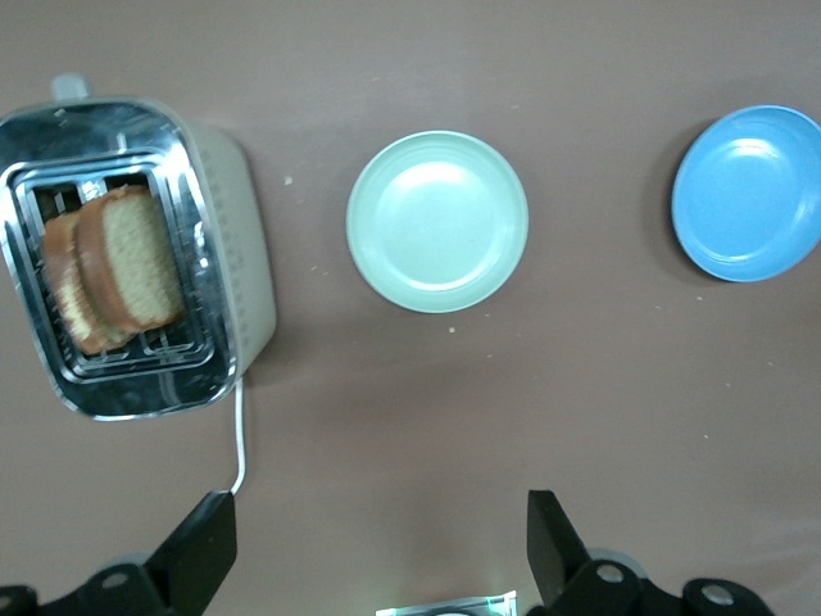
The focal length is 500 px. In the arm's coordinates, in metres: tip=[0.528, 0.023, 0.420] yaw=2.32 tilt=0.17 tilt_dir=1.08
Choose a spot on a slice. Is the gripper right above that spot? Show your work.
Slice: pixel (123, 249)
Where the gripper would land: (384, 279)
Error right in the image ~ -0.184 m
Error up in the image ~ 0.061 m
Image right, in the arm's axes = (cos(yaw), sin(yaw)) = (cos(2.32), sin(2.32)) = (-0.681, 0.732)
Image up, in the arm's axes = (-sin(yaw), cos(yaw)) = (-0.732, -0.681)
Move = error right * image right + error up * image up = -0.184 * (-0.681, 0.732) + 0.061 * (-0.732, -0.681) = (0.081, -0.176) m
Goal = tip + move = (0.528, 0.023) + (0.081, -0.176) = (0.609, -0.153) m
Distance to move = sqrt(0.081**2 + (-0.176)**2) = 0.194 m
Lined up (within 0.02 m)? 0.194 >= 0.02, so no
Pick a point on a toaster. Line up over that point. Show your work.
Toaster: pixel (72, 148)
Where the gripper would land: (384, 279)
Error right in the image ~ -0.221 m
Error up in the image ~ 0.132 m
Image right, in the arm's axes = (cos(yaw), sin(yaw)) = (cos(2.32), sin(2.32)) = (-0.681, 0.732)
Image up, in the arm's axes = (-sin(yaw), cos(yaw)) = (-0.732, -0.681)
Move = error right * image right + error up * image up = -0.221 * (-0.681, 0.732) + 0.132 * (-0.732, -0.681) = (0.054, -0.252) m
Goal = tip + move = (0.528, 0.023) + (0.054, -0.252) = (0.582, -0.229) m
Distance to move = sqrt(0.054**2 + (-0.252)**2) = 0.258 m
Lined up before the move (within 0.02 m)? 0.258 >= 0.02, so no
